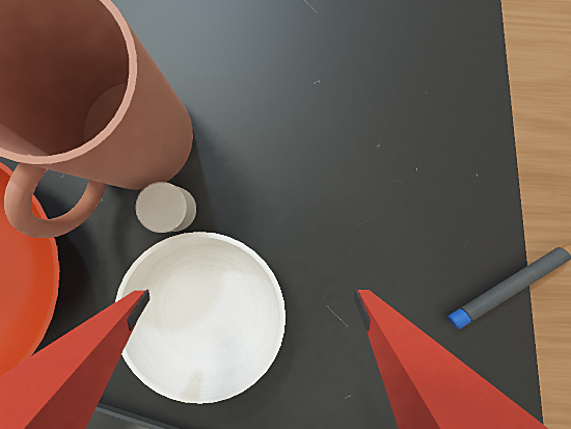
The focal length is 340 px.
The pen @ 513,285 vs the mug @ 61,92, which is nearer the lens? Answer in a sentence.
It's the mug.

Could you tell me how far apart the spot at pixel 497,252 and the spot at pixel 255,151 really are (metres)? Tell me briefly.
Around 0.183 metres, point to point.

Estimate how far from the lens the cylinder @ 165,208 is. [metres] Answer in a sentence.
It's 0.204 metres away.

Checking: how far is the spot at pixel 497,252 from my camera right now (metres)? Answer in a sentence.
It's roughly 0.249 metres from the lens.

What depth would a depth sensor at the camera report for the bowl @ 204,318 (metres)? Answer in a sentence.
It's roughly 0.231 metres from the lens.

